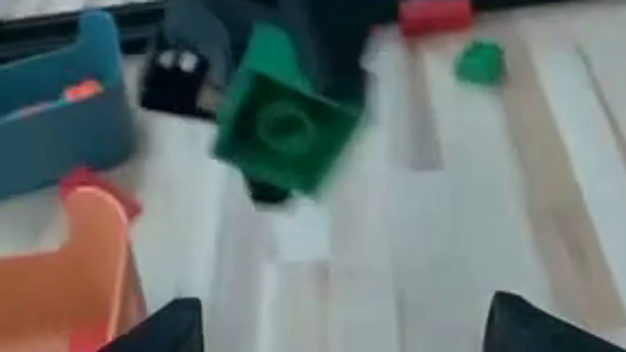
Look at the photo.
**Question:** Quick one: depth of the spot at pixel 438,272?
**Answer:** 46 centimeters

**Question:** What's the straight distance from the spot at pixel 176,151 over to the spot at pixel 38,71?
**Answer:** 17 centimeters

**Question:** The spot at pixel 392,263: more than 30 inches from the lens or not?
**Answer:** no

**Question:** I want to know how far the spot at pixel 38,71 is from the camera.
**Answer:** 65 centimeters

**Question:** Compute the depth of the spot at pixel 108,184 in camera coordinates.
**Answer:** 56 centimeters

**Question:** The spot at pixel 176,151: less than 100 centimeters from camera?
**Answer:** yes

